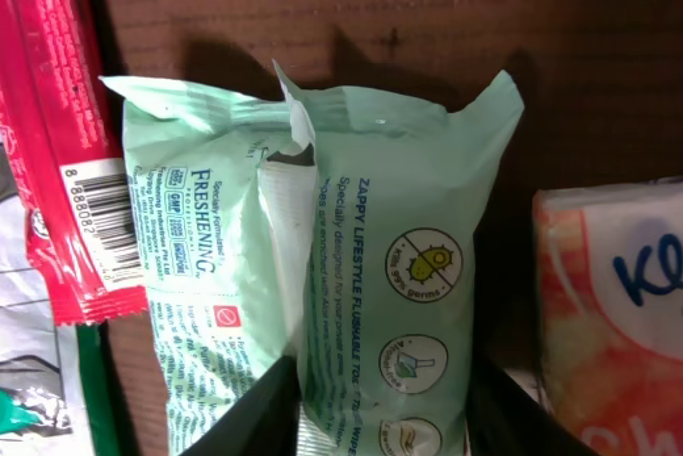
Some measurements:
Question: hmm, the pale green wipes pack near (x=221, y=191)... left of my hand or right?
Answer: Looks like left.

Question: Is it an upward or downward move in the gripper's image to point at the pale green wipes pack near (x=221, y=191)?
Answer: Should be up.

